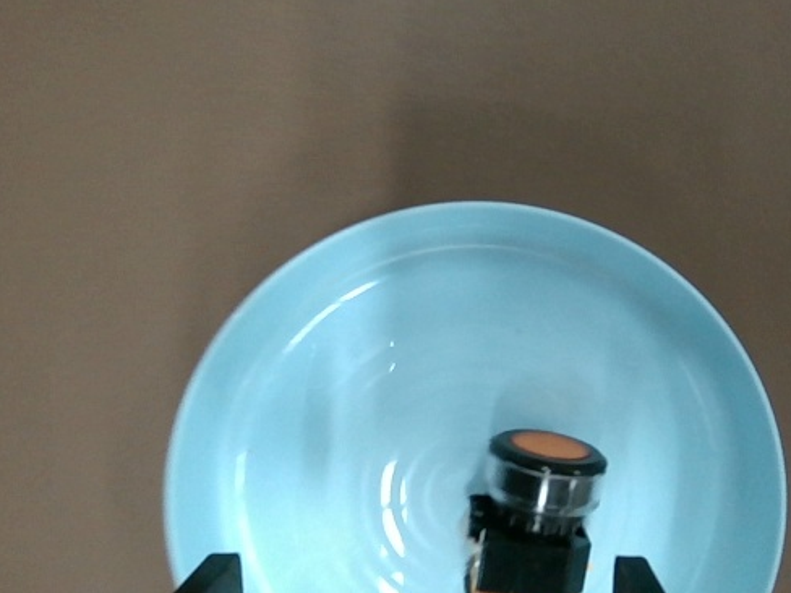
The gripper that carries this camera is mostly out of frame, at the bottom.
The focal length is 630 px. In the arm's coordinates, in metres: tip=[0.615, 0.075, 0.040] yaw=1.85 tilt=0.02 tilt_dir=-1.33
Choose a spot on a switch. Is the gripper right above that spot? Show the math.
Switch: pixel (535, 554)
Going straight down, the gripper lands at: (439, 535)
Gap right in the picture ≈ 0.029 m
Gap up in the picture ≈ 0.003 m
Picture right, in the arm's axes = (cos(yaw), sin(yaw)) = (cos(1.85), sin(1.85)) = (-0.276, 0.961)
Picture up, in the arm's axes = (-sin(yaw), cos(yaw)) = (-0.961, -0.276)
Move = gap right * picture right + gap up * picture up = 0.029 * (-0.276, 0.961) + 0.003 * (-0.961, -0.276) = (-0.011, 0.027) m
Goal = tip + move = (0.615, 0.075) + (-0.011, 0.027) = (0.604, 0.102) m
Length of the move = sqrt((-0.011)^2 + 0.027^2) = 0.029 m
Lined up (within 0.02 m)? 0.029 >= 0.02, so no
